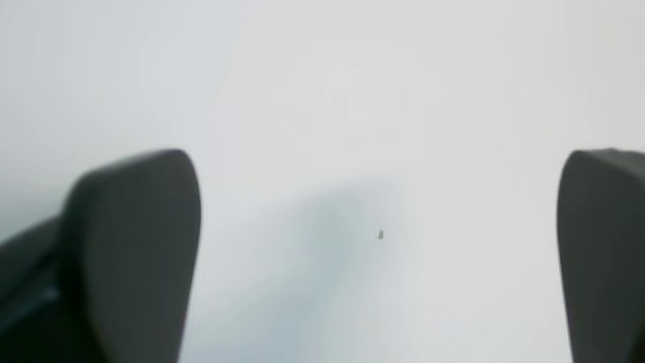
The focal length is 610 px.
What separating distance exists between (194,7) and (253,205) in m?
0.068

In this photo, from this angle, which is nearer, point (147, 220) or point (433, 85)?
point (147, 220)

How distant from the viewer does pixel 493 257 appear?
7.50 inches

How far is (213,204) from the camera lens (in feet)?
0.742

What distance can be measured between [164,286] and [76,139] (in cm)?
16.1

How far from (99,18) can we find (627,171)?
7.80 inches

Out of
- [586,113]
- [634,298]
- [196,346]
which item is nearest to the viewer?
[634,298]

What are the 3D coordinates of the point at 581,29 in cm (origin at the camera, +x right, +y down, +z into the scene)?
(7.3, -4.2, 16.8)

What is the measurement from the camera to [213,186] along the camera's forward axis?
0.224m

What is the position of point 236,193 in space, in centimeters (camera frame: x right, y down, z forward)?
(-2.9, 0.5, 22.2)

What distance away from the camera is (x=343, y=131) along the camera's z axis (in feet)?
0.661

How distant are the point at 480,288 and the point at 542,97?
6.4cm

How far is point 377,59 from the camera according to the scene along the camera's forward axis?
193mm

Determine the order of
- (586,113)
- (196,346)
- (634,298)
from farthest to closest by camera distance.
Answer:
(196,346) > (586,113) > (634,298)

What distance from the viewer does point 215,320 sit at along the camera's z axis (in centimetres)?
23.7

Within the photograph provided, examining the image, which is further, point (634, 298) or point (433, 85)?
point (433, 85)

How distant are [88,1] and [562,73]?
16.2 cm

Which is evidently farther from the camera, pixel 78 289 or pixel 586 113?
pixel 586 113

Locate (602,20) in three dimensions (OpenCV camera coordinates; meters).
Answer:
(0.078, -0.045, 0.165)

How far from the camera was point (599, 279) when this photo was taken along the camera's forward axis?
8.3 cm

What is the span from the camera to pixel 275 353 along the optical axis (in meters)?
0.230

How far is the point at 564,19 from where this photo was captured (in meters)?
0.169
